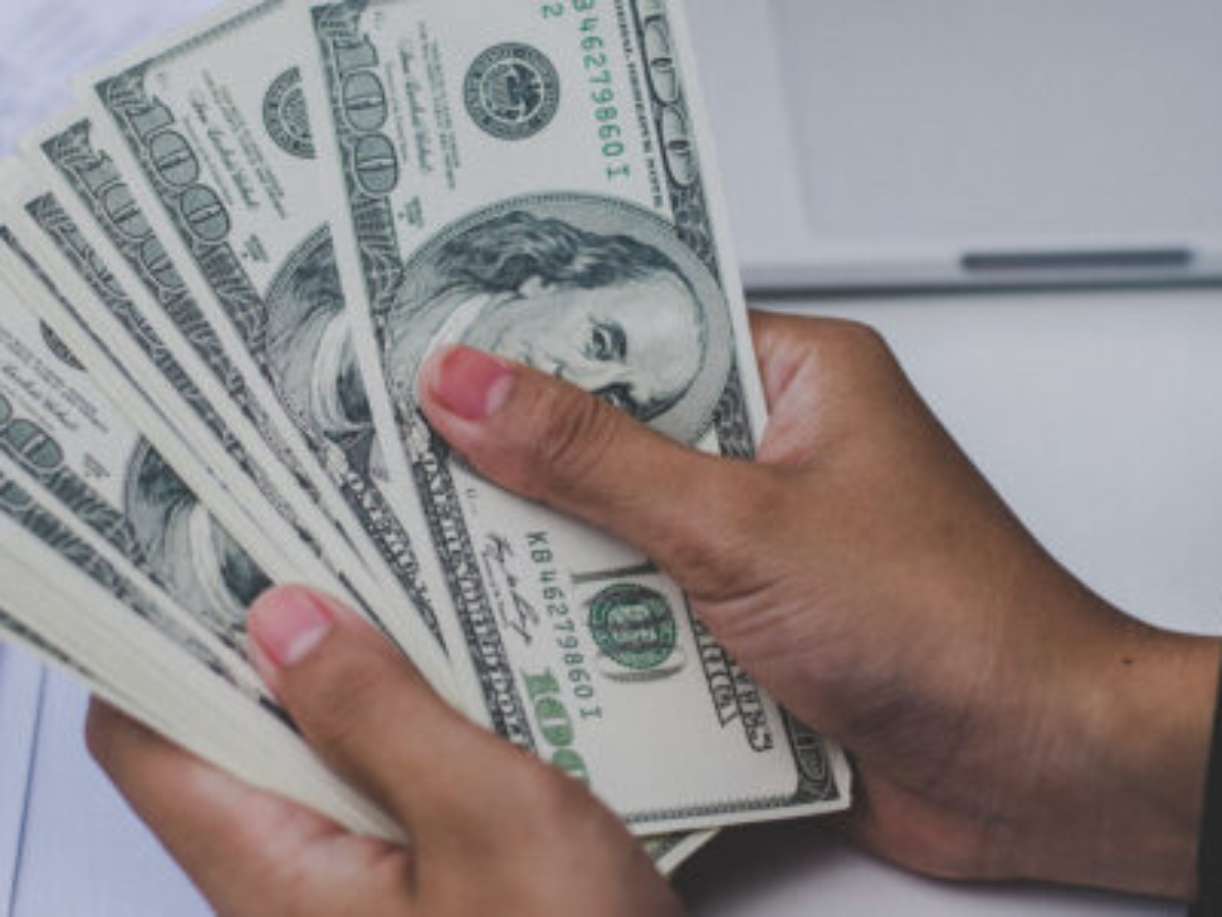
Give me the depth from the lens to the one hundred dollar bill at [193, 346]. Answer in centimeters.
about 33.4 centimeters
